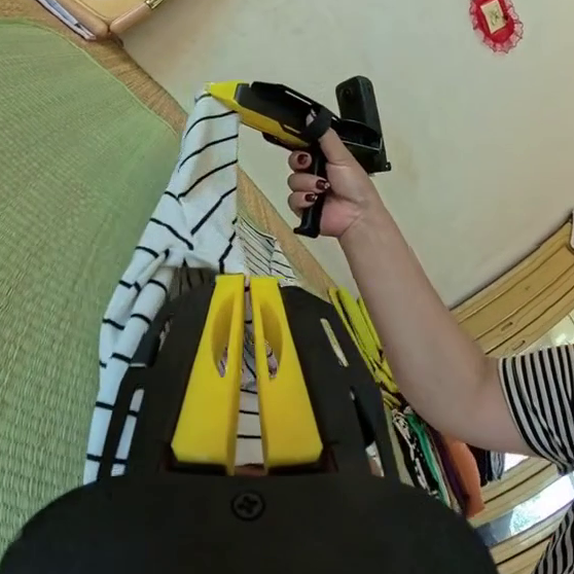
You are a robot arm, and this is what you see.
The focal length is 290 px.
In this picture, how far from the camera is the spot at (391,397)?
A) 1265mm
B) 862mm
B
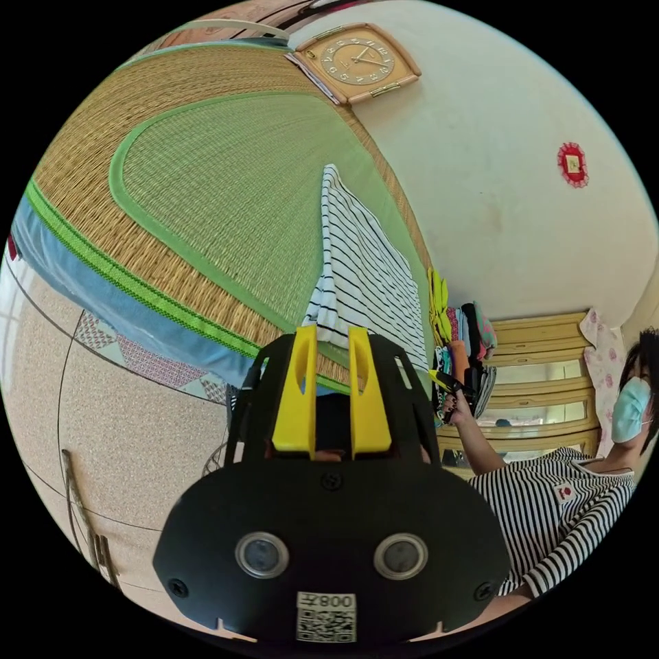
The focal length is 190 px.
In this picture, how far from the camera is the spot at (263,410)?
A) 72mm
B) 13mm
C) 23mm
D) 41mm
A
